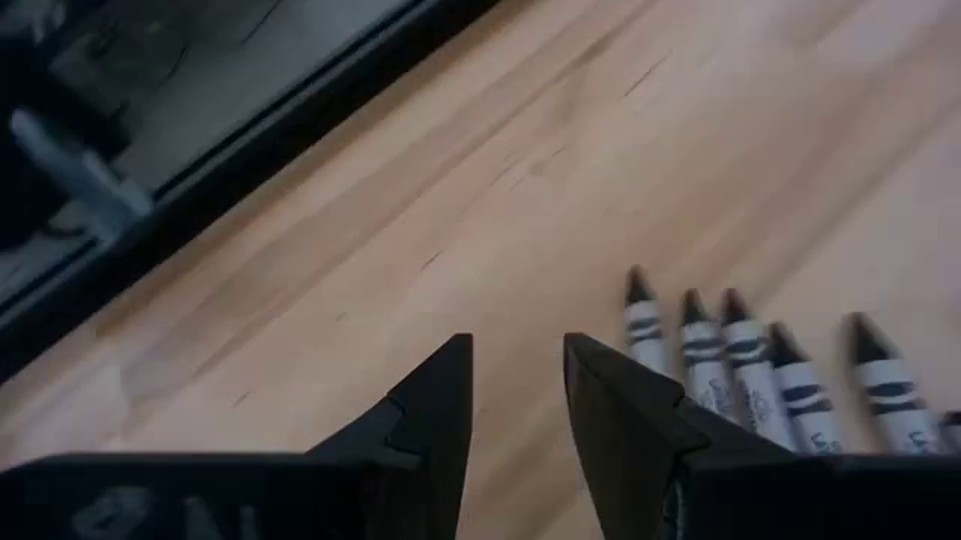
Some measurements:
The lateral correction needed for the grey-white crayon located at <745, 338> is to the right.
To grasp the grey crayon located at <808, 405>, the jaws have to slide right.
